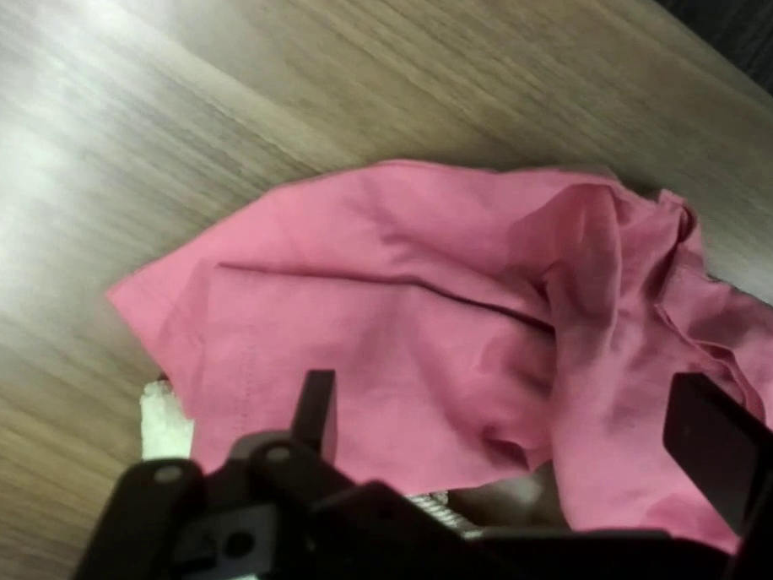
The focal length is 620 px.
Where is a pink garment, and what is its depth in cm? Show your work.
Location: (505, 300)
Endpoints: (497, 479), (548, 169)
Size in pixels = sqrt((548 - 497)**2 + (479 - 169)**2) = 314 px
Physical size ~ 12.2 cm
Distance from the camera = focal length * physical size / size in pixels = 620 * 12.2 / 314 = 24.1 cm
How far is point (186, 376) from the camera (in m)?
0.238
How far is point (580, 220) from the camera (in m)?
0.232
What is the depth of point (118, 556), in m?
0.088
